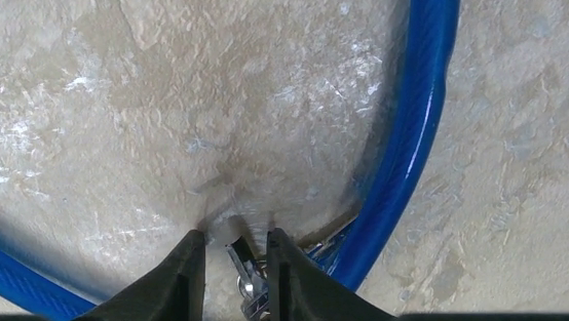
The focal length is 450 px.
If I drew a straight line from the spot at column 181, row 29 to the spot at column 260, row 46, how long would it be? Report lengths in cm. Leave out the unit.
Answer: 2.2
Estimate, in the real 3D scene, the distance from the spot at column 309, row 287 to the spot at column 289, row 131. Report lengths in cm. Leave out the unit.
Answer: 5.6
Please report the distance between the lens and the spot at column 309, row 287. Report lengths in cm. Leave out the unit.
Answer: 9.3
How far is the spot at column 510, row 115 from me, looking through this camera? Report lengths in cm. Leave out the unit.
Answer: 14.5
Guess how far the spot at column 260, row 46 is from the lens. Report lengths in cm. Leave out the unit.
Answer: 12.4
